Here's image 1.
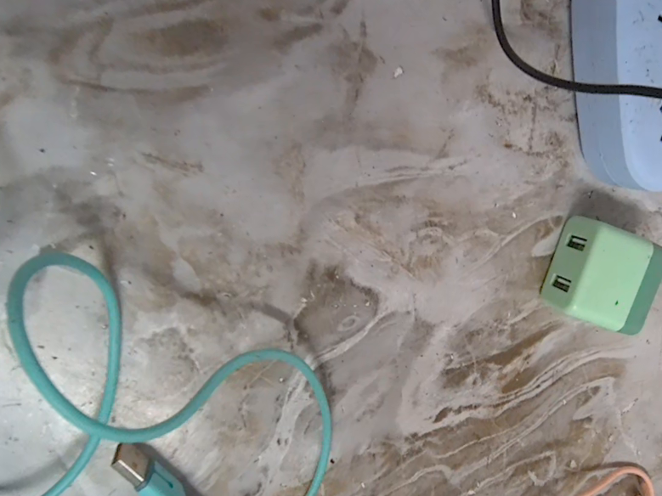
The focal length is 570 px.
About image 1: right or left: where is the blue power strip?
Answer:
right
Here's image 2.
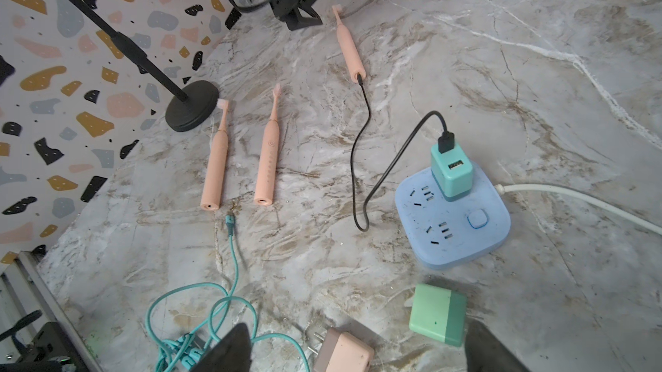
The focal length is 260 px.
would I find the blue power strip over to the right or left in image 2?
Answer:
right
